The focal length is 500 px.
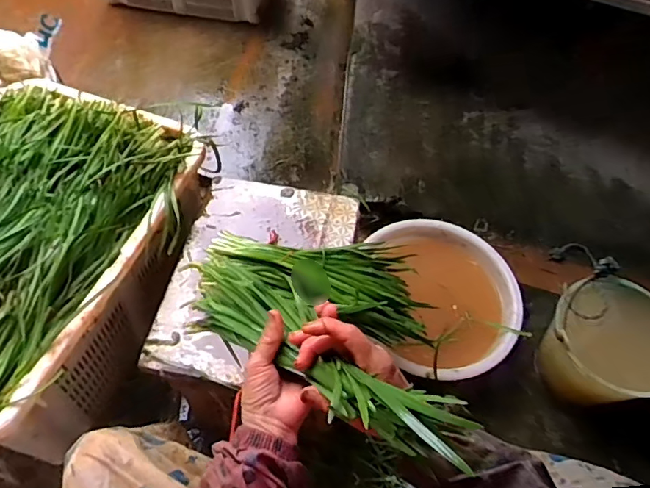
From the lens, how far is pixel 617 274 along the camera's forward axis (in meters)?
1.067

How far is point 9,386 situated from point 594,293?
105.6 cm

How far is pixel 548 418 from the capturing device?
114.2 centimetres

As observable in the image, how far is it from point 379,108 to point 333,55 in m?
0.332

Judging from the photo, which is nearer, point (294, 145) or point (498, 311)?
point (498, 311)

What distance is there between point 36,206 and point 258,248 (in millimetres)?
408

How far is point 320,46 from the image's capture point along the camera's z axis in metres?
1.842

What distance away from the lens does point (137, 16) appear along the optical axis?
1.788 metres

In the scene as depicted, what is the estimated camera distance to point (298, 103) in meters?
1.674

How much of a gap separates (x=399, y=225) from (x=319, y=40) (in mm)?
958

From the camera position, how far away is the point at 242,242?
933 mm

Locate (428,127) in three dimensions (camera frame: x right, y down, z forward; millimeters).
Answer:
(327, -368, 1601)

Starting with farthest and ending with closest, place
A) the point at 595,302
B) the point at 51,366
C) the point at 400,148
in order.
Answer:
the point at 400,148
the point at 595,302
the point at 51,366

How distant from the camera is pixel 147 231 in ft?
2.845

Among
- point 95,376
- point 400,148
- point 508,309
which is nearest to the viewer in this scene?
point 95,376

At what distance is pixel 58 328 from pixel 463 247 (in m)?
0.872

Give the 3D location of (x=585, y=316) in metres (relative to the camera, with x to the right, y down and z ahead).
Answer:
(0.524, 0.146, 1.031)

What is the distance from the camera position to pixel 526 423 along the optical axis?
109.7 centimetres

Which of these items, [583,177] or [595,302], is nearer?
[595,302]

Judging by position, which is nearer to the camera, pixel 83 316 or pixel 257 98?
pixel 83 316

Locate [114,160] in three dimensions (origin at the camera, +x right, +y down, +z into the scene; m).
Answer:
(-0.388, -0.154, 0.918)

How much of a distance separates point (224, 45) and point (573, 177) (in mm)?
1258

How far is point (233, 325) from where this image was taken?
0.543 m
